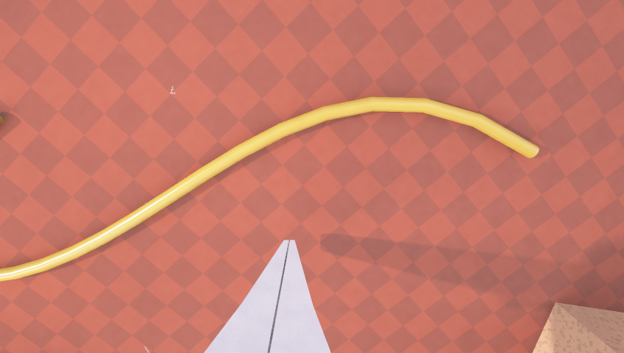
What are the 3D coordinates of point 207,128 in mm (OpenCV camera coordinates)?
(-47, -22, 138)

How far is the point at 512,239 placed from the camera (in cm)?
15.7

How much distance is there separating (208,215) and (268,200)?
0.099 feet

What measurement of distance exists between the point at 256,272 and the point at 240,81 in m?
0.094

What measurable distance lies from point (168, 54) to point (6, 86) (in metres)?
0.071

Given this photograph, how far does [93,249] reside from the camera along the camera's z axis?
14.7cm

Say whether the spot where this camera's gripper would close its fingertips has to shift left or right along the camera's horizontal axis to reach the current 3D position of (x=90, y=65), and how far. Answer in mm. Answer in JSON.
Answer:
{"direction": "left", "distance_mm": 83}

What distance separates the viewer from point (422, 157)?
0.144 m

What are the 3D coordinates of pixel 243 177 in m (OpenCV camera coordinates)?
(-0.032, 0.001, 0.144)

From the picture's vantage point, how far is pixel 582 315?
0.159 meters

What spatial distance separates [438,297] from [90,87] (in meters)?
0.196

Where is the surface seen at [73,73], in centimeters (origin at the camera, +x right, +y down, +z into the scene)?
(-10.1, -4.4, 13.0)

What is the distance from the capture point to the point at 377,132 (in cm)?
14.0

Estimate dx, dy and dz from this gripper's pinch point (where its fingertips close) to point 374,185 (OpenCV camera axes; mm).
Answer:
(41, -29, 6)

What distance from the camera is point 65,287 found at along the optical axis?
0.157m

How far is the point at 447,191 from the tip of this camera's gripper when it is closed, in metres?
0.081

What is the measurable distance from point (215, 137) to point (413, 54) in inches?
3.73

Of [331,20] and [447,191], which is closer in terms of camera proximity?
[331,20]

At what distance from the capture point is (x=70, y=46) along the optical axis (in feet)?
0.417

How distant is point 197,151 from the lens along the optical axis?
14.0cm

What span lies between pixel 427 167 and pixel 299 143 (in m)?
0.062

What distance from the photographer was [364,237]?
154 mm
